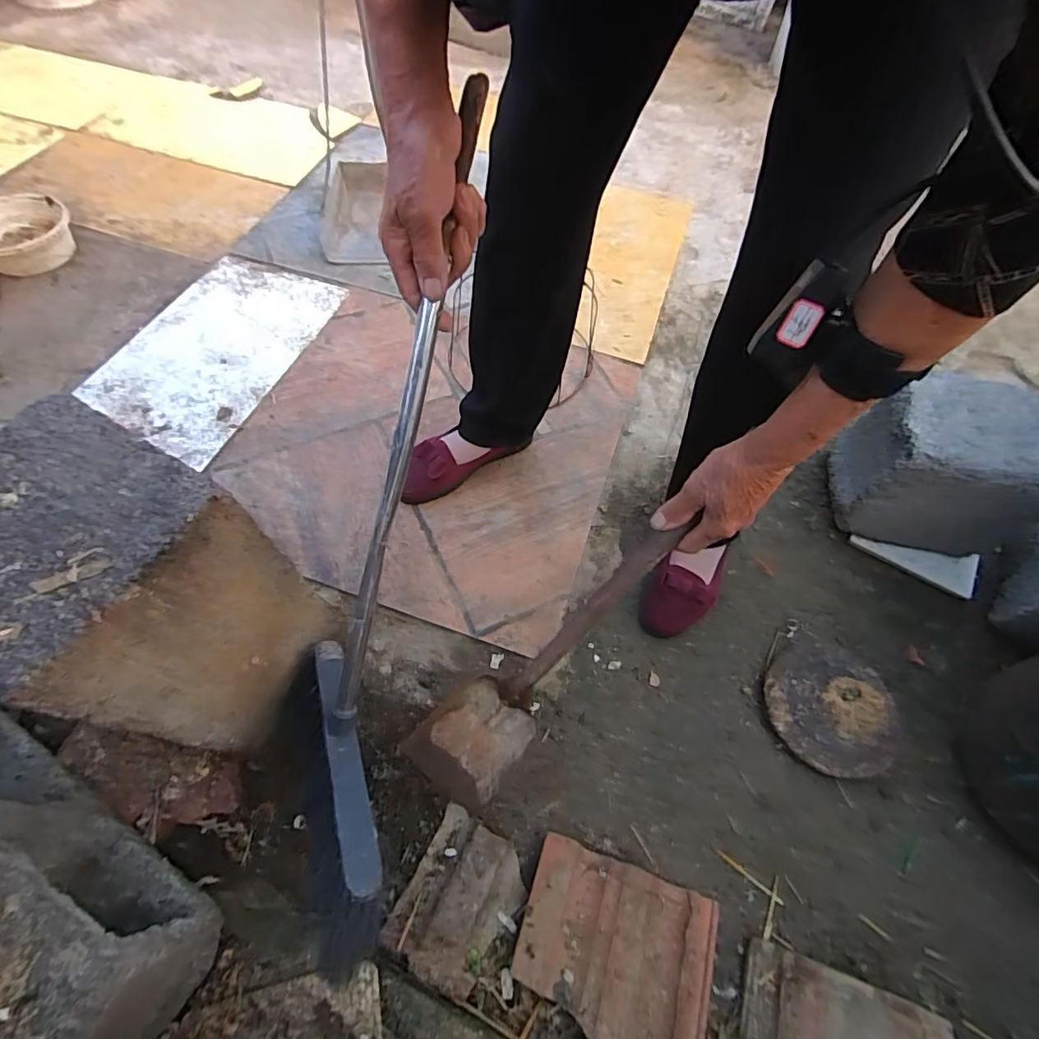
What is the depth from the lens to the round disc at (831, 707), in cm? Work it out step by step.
Edge pixels: (831, 643), (831, 778)
Real size across the line of sight ≈ 18.6 cm
Apparent size = 778 - 643 = 135 px
Focal length ≈ 520 px
Depth = focal length * real size / apparent size = 520 * 18.6 / 135 = 71.6 cm
